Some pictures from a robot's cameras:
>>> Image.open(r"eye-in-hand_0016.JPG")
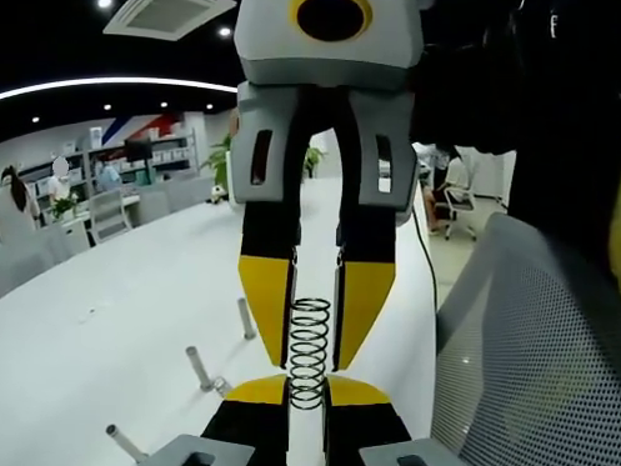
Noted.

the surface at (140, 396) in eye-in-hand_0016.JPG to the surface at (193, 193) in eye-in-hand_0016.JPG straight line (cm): 205
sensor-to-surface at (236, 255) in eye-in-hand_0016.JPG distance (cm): 62
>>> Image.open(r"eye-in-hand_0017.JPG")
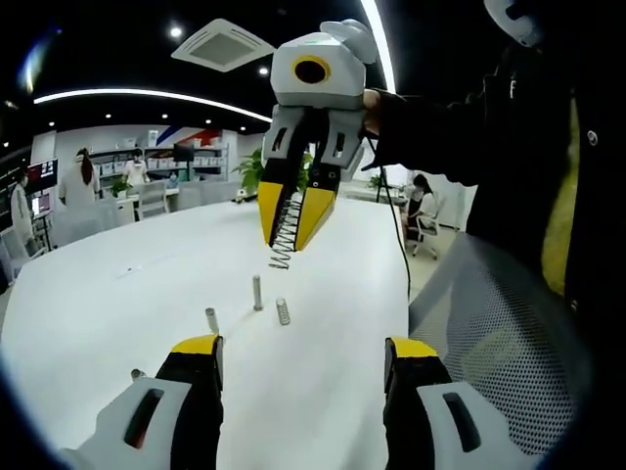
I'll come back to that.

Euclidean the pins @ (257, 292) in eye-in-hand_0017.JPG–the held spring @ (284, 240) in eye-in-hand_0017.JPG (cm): 18
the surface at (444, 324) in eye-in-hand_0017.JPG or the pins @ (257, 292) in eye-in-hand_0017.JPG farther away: pins @ (257, 292) in eye-in-hand_0017.JPG
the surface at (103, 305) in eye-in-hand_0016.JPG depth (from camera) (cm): 41
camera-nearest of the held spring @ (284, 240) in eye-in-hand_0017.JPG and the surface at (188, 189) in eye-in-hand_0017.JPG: held spring @ (284, 240) in eye-in-hand_0017.JPG
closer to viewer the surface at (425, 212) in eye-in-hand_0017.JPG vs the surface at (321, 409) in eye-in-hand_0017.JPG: surface at (321, 409) in eye-in-hand_0017.JPG
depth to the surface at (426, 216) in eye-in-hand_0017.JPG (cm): 253
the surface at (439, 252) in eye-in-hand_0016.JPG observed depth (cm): 247
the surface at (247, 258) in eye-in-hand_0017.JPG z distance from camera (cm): 50
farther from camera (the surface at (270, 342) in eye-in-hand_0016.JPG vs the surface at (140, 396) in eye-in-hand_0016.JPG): surface at (140, 396) in eye-in-hand_0016.JPG
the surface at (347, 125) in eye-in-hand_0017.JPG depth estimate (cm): 15
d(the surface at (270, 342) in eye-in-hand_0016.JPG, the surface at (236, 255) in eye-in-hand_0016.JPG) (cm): 55
